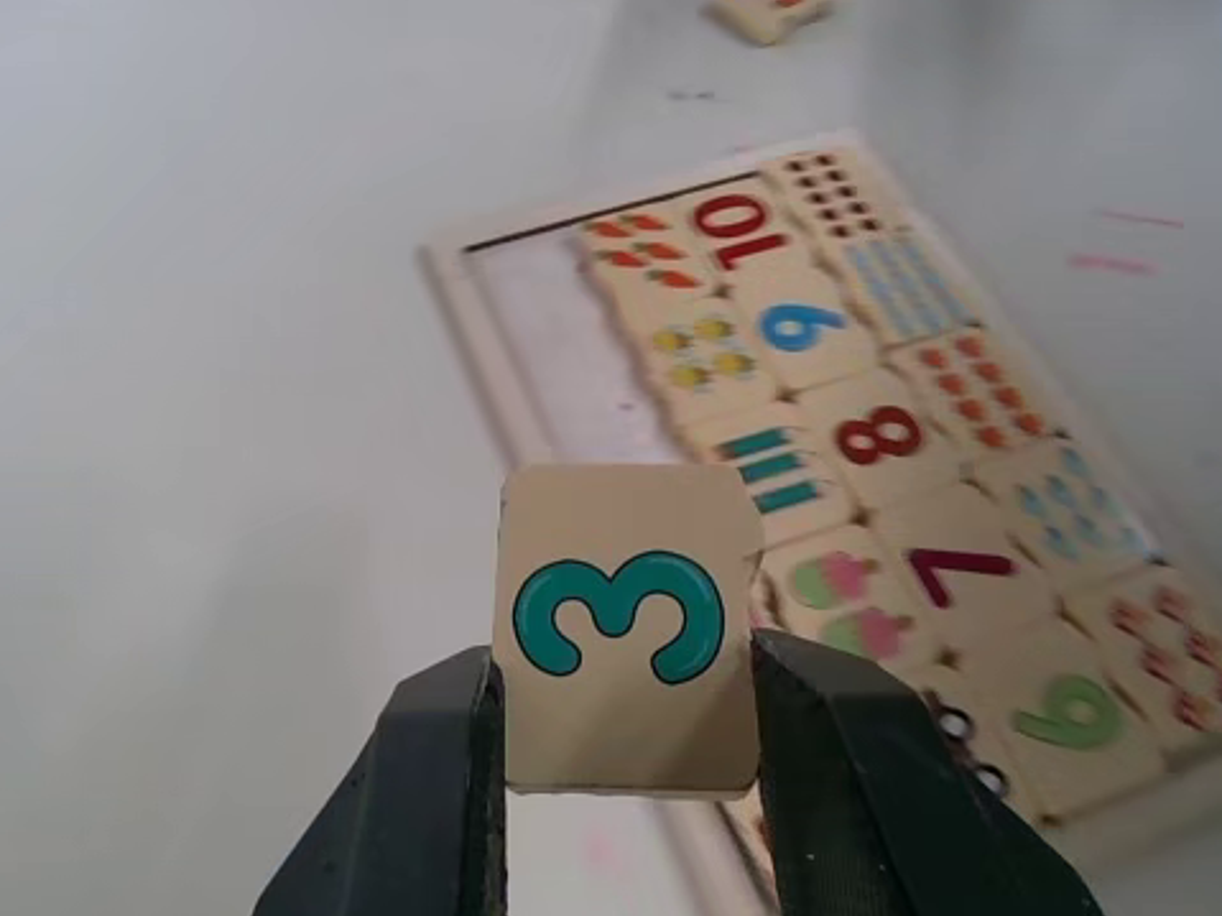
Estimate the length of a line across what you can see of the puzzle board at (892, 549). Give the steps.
True size ≈ 19.9 cm
Opposite edges: (607, 199), (1136, 848)
Apparent size = √((1136 − 607)² + (848 − 199)²) = 837 px
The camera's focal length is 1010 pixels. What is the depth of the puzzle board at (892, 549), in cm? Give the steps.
Distance = focal length × true size / apparent size = 1010 × 19.9 / 837 = 24.0 cm
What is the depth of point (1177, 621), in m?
0.207
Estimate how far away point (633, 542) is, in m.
0.103
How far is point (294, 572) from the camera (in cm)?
21.9
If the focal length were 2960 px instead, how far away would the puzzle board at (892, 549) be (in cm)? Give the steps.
Distance = focal length × true size / apparent size = 2960 × 19.9 / 837 = 70.4 cm
